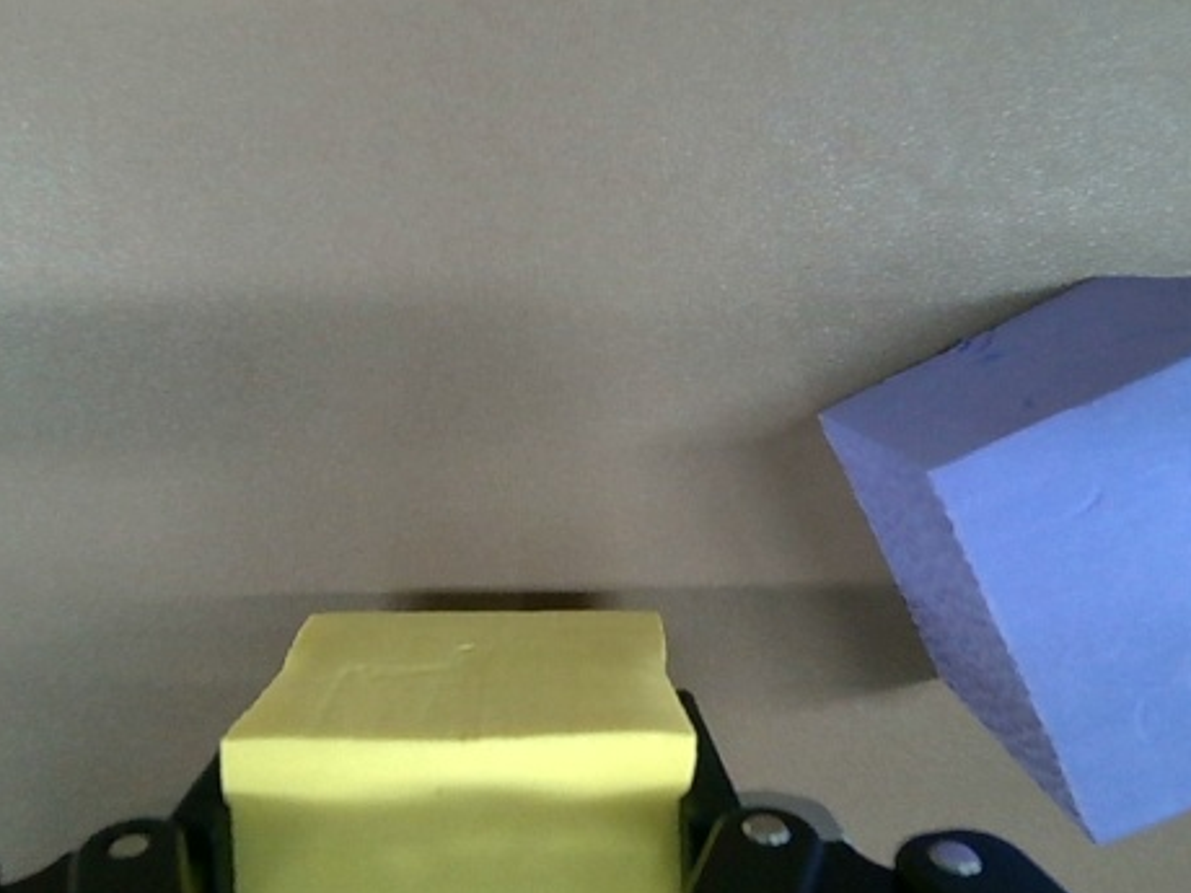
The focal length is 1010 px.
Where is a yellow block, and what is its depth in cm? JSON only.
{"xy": [456, 788], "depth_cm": 12.5}
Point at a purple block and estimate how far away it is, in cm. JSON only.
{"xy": [1112, 490], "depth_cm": 13.4}
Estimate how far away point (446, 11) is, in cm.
18.7
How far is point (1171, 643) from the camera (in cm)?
13.6
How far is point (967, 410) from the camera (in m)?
0.153
